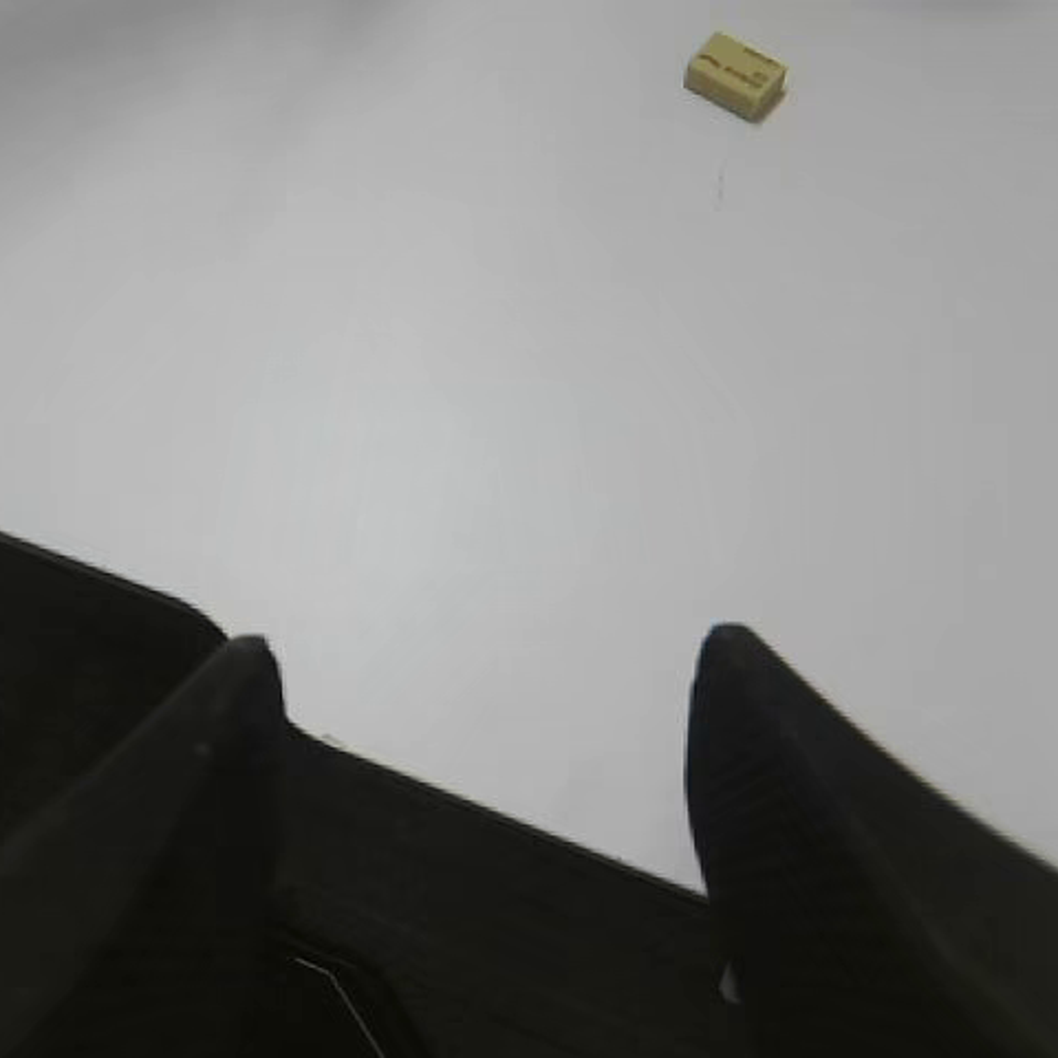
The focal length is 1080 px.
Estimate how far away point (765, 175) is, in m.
0.390
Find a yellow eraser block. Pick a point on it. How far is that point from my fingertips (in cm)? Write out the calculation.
Where the fingertips would meet: pixel (492, 715), depth ≈ 12.1 cm
Yellow eraser block: pixel (735, 73), depth ≈ 39.7 cm
Forward = object depth - fingertip depth = 39.7 - 12.1 = 27.6 cm
Right of the fingertips ≈ 8.6 cm
Down from the fingertips ≈ -17.7 cm
Straight-line distance = sqrt(forward^2 + right^2 + down^2) = sqrt(27.6^2 + 8.6^2 + (-17.7)^2) = 33.9 cm
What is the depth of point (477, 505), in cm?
34.1
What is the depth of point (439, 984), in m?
0.943
